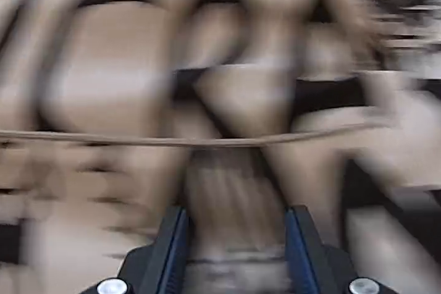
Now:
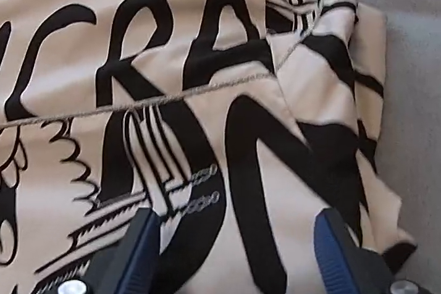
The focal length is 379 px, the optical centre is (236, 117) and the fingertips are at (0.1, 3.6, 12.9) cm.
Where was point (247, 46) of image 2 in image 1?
[352, 82]
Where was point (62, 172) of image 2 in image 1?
[91, 213]
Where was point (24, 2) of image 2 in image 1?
out of view
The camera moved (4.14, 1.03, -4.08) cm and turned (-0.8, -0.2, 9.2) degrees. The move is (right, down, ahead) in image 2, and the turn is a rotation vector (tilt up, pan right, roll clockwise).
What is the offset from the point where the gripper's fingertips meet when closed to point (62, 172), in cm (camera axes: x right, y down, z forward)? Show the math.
In image 1: (91, 213)
Lens distortion: too large to triangulate
Depth ≈ 16.0 cm
Right of the camera ≈ -8.0 cm
Down from the camera ≈ 2.5 cm
Offset = (right, down, depth) - fingertips = (-8.0, 2.5, 16.0) - (0.1, 3.6, 12.9) = (-8.1, -1.1, 3.1) cm
Between the fingers? no
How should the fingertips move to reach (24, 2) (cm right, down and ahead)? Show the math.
In image 1: out of view, so can't triangulate
Depth ≈ 22.3 cm
Right of the camera ≈ -14.6 cm
Down from the camera ≈ -8.0 cm
Offset = (right, down, depth) - fingertips = (-14.6, -8.0, 22.3) - (0.1, 3.6, 12.9) = (-14.7, -11.6, 9.4) cm
Between the fingers? no
